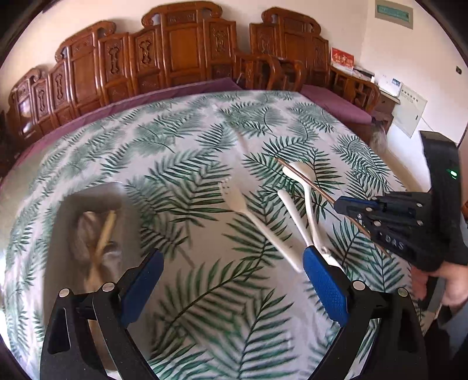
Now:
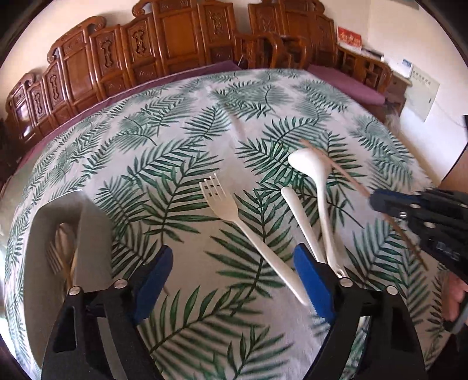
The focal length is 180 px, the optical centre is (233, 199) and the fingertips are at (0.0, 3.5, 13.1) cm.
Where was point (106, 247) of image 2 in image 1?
[135, 232]
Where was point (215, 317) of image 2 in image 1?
[232, 283]
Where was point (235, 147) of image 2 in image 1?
[241, 159]
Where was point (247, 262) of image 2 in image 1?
[254, 241]
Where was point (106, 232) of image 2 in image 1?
[134, 220]
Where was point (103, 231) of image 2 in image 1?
[132, 219]
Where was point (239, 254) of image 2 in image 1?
[249, 235]
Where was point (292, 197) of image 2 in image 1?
[286, 197]
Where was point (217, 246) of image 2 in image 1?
[232, 230]
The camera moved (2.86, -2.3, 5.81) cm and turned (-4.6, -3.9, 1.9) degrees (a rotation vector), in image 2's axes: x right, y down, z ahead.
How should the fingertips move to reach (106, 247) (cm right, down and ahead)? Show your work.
Match in image 1: (135, 232)
Lens distortion: too large to triangulate
Estimated depth ≈ 14.7 cm
Right of the camera ≈ -13.2 cm
Down from the camera ≈ 5.0 cm
From the fingertips = (right, down, depth) − fingertips = (-13.2, 5.0, 14.7) − (0.0, 3.5, 13.1) = (-13.2, 1.5, 1.6) cm
Between the fingers? no
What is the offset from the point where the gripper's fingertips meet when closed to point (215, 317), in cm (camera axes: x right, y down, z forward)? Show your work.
Match in image 1: (232, 283)
Lens distortion: too large to triangulate
Estimated depth ≈ 12.3 cm
Right of the camera ≈ -1.5 cm
Down from the camera ≈ 9.7 cm
From the fingertips = (right, down, depth) − fingertips = (-1.5, 9.7, 12.3) − (0.0, 3.5, 13.1) = (-1.5, 6.2, -0.8) cm
Between the fingers? no
